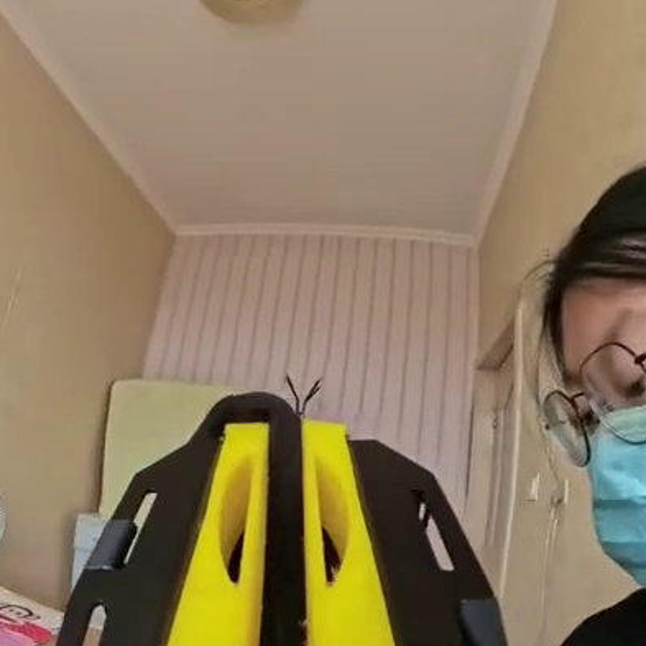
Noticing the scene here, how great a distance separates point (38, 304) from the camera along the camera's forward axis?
93.00 inches

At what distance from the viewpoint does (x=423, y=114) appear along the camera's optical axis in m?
2.498

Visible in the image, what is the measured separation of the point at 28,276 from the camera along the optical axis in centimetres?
228.5

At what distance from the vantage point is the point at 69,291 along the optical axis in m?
2.602

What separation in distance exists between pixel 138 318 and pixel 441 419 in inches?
89.04

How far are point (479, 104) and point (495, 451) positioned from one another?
2.043 m

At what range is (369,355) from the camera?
312.3 cm

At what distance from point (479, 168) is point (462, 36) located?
0.954m

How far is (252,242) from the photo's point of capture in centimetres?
359.0

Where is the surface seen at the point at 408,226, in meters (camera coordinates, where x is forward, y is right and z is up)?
(3.450, 0.630, 0.730)

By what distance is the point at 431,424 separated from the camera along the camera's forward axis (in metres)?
2.921

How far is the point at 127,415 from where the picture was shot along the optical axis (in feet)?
9.386

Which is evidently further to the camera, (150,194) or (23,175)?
(150,194)

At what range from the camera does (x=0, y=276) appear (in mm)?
2096

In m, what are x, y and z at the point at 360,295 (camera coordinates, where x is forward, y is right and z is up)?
(3.300, 0.265, 0.200)

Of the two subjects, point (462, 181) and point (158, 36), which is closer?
point (158, 36)

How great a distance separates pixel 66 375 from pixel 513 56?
9.838ft

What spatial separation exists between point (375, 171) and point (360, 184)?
6.53 inches

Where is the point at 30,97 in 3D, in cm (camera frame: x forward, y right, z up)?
(219.5, -157.9, 135.8)

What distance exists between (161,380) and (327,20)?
8.266 ft

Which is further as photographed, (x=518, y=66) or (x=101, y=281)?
(x=101, y=281)
